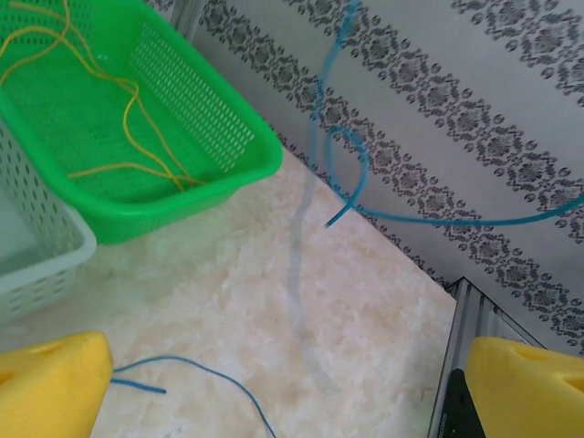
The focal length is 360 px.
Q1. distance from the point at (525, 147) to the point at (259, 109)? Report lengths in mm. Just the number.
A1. 464

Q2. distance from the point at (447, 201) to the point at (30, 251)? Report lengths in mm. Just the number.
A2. 584

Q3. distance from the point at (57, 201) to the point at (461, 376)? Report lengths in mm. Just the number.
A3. 503

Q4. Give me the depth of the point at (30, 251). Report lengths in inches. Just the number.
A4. 12.3

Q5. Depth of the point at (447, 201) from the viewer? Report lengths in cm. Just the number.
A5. 60.9

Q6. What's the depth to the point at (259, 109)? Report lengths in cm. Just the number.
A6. 71.8

